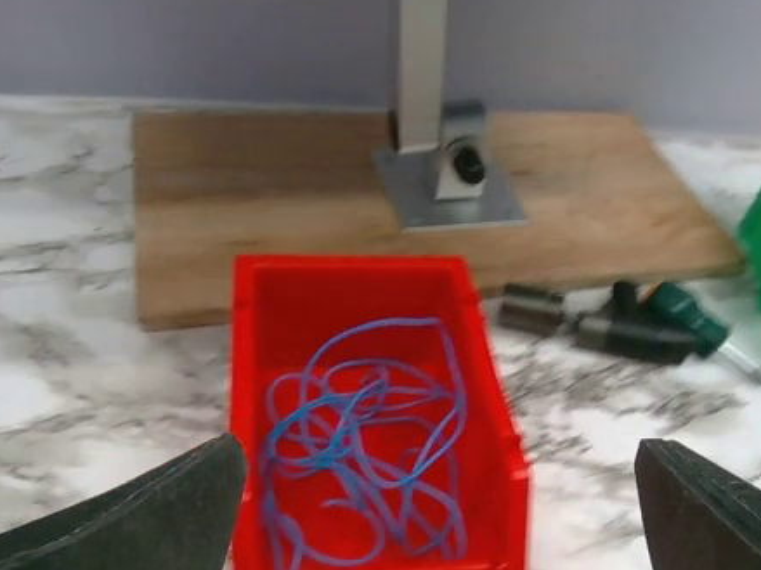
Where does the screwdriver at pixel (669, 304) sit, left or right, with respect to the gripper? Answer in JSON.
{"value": "right"}

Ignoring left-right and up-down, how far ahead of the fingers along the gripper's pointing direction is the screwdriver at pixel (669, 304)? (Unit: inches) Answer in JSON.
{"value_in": 10}

